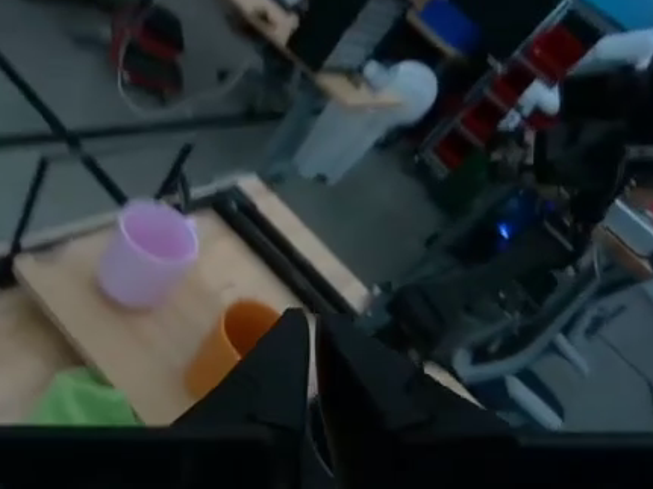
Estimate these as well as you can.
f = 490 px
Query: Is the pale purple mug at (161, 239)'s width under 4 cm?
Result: No.
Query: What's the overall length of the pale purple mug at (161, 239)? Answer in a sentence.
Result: The longest side of the pale purple mug at (161, 239) is approximately 11.5 cm.
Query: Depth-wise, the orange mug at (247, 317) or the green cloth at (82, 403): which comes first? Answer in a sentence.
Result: Looking at the orange mug at (247, 317) and the green cloth at (82, 403), the camera sits closer to the green cloth.
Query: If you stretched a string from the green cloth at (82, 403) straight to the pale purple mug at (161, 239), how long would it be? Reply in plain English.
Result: Straight-line distance, the green cloth at (82, 403) to the pale purple mug at (161, 239): 19.1 cm.
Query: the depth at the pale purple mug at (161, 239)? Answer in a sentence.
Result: The range from the camera to the pale purple mug at (161, 239) is 54.9 cm.
